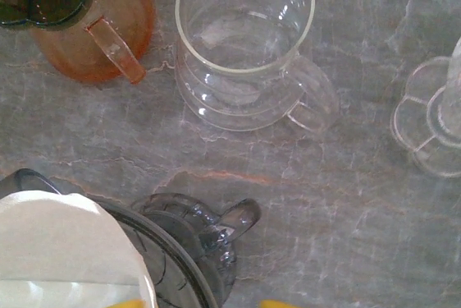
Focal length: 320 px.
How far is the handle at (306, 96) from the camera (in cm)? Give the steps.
Physical size ≈ 4.5 cm
Edges: (287, 116), (326, 77)
Size in pixels = √((326 - 287)² + (116 - 77)²) = 55 px
Depth = focal length · physical size / size in pixels = 320 · 4.5 / 55 = 26.2 cm
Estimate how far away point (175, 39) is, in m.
0.279
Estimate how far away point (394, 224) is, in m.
0.257
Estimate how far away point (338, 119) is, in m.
0.263
